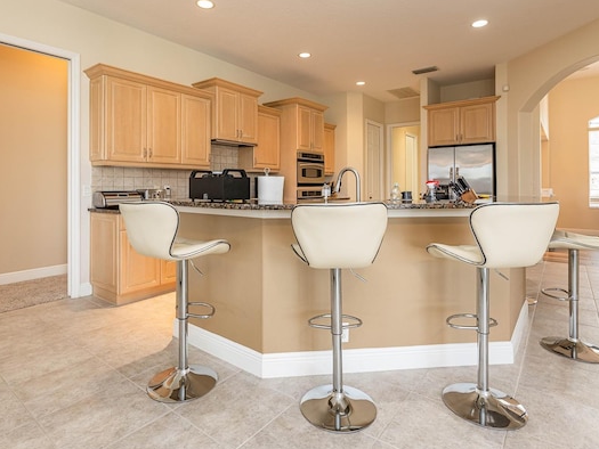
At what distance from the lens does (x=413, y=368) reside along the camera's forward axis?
90.4 inches

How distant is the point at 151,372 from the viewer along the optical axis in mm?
2246

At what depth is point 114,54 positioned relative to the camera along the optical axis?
13.0 feet

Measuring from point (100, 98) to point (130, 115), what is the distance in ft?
0.98

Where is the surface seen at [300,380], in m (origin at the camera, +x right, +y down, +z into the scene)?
(0.00, 0.89, 2.16)

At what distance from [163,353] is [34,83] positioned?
4.07 meters

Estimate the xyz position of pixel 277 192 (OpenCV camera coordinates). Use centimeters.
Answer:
(-17, -25, 286)

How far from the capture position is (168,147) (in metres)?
4.14

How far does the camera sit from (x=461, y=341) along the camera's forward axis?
236cm

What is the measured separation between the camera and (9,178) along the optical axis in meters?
4.43

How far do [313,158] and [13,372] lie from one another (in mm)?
4633

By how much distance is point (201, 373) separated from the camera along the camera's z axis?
7.09 ft

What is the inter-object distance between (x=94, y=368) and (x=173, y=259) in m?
0.98

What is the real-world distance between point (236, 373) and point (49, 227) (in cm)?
397

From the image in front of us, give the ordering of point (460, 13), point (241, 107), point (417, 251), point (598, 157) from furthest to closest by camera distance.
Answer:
point (598, 157) > point (241, 107) > point (460, 13) > point (417, 251)

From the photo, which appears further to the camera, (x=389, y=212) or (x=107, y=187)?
(x=107, y=187)

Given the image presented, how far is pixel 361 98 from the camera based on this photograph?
6.83 metres

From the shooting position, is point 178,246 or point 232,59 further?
point 232,59

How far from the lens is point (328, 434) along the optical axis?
1.66 metres

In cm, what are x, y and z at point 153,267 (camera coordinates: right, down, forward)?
(-149, 44, 381)

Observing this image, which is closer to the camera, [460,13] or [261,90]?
[460,13]

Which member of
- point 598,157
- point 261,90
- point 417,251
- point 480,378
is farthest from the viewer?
point 598,157

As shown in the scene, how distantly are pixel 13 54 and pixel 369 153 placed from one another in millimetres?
5524
